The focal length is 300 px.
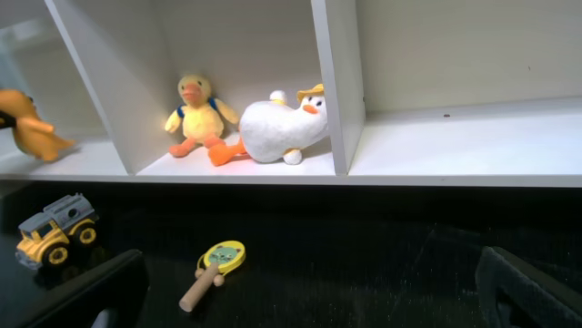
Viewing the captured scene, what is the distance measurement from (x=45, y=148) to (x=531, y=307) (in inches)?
27.63

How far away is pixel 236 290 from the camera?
318 mm

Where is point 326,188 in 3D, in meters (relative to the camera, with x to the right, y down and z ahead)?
(0.058, 0.033, 0.460)

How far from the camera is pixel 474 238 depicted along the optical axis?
318 millimetres

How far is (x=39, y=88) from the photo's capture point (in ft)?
2.25

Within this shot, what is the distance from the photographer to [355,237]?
35.4 cm

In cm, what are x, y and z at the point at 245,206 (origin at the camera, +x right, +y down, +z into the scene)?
(-6.9, 6.1, 46.3)

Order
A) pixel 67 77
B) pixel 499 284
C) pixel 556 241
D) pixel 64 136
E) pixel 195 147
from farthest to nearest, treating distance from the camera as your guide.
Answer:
pixel 64 136 → pixel 67 77 → pixel 195 147 → pixel 556 241 → pixel 499 284

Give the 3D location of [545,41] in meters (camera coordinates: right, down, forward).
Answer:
(0.319, -0.156, 0.369)

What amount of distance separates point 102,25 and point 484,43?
1.659 feet

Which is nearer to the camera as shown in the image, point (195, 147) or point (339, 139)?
point (339, 139)

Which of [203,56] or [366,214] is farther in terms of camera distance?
[203,56]

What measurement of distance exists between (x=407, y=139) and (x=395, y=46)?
148 millimetres

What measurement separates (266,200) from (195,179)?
4.71 inches

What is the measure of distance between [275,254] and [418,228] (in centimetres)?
17.1

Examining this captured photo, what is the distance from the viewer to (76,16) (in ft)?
1.19

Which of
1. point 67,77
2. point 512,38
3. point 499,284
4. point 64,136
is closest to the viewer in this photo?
point 499,284

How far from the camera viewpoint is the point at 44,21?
0.59 m

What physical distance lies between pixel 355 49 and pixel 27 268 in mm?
558

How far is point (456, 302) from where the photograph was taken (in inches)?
10.15

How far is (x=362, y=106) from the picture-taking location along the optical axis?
17.06 inches

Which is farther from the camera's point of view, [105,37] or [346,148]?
[105,37]

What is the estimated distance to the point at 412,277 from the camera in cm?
29.0
